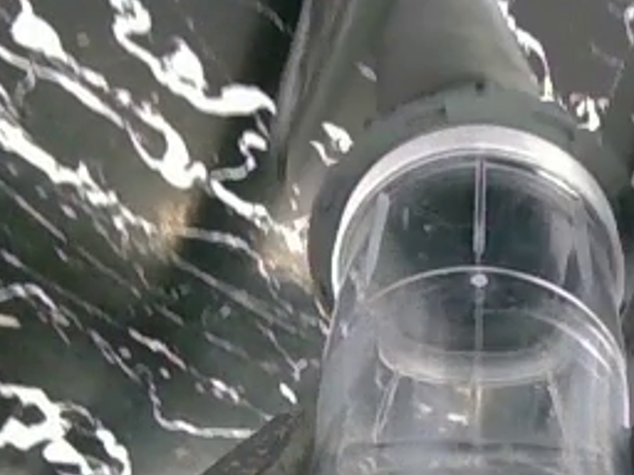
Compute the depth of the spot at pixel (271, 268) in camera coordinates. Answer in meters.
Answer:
0.432 m
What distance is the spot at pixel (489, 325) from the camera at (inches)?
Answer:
5.3 in
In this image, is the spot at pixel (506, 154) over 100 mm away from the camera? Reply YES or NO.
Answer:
YES
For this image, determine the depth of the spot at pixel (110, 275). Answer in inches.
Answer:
15.9 in
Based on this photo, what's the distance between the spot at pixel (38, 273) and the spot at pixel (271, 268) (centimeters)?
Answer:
9.5 cm
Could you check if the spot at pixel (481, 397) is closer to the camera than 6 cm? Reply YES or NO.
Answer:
NO
